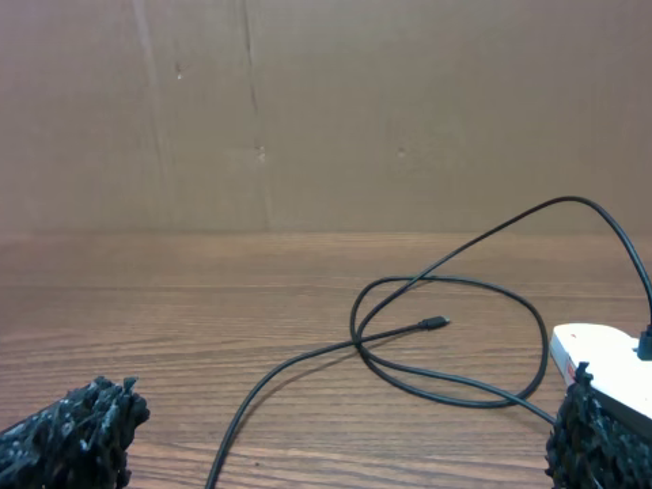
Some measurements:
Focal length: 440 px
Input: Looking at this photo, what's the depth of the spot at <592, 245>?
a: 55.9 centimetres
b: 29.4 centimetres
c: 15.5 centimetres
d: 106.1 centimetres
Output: a: 55.9 centimetres
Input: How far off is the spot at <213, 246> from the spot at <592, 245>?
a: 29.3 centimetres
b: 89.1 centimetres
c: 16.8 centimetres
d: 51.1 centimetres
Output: d: 51.1 centimetres
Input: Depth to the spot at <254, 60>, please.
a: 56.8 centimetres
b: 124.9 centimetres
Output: a: 56.8 centimetres
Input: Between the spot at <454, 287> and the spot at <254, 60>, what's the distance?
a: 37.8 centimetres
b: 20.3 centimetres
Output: a: 37.8 centimetres
